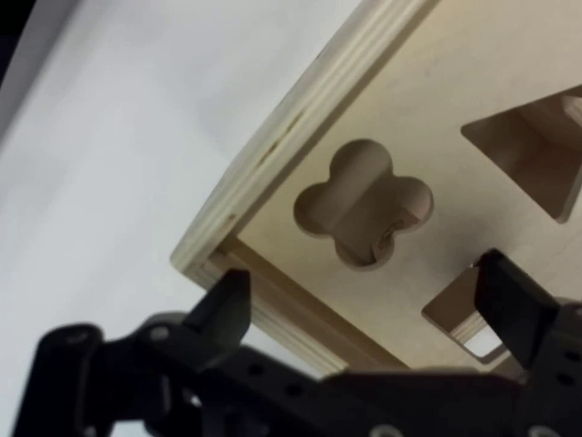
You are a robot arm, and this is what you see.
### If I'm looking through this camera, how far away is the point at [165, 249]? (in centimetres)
Approximately 29.4 cm

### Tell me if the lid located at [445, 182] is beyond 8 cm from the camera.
Yep

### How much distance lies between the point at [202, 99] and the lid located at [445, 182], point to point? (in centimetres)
Approximately 16.3 cm

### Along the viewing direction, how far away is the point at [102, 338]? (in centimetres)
Approximately 10.3 cm

